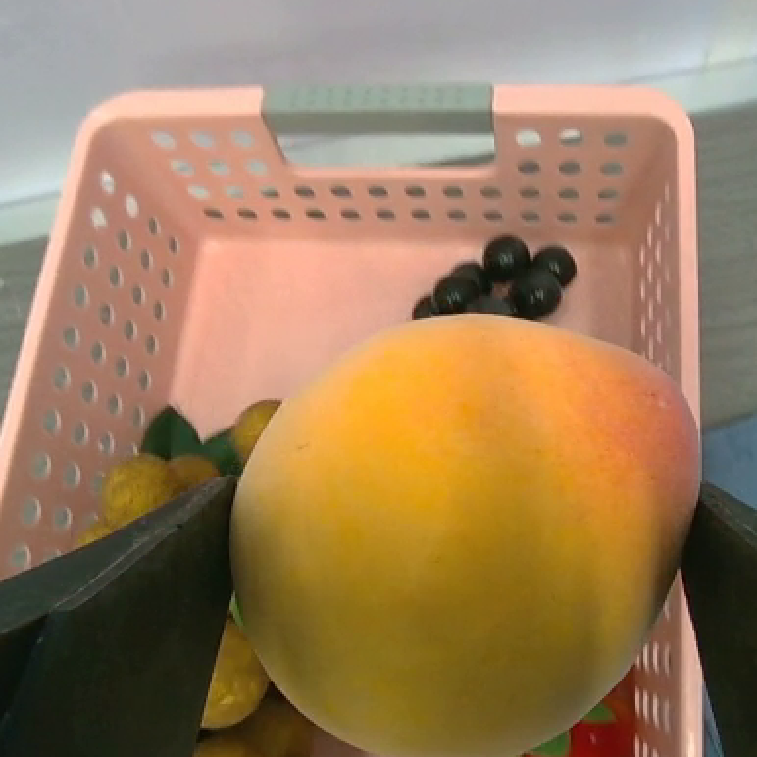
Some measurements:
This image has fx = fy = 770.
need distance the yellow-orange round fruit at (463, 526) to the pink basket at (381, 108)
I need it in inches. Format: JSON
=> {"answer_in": 7.4}
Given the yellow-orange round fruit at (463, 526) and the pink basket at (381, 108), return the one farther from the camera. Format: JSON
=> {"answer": "pink basket"}
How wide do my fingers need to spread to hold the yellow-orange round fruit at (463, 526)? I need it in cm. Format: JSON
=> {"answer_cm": 7.1}
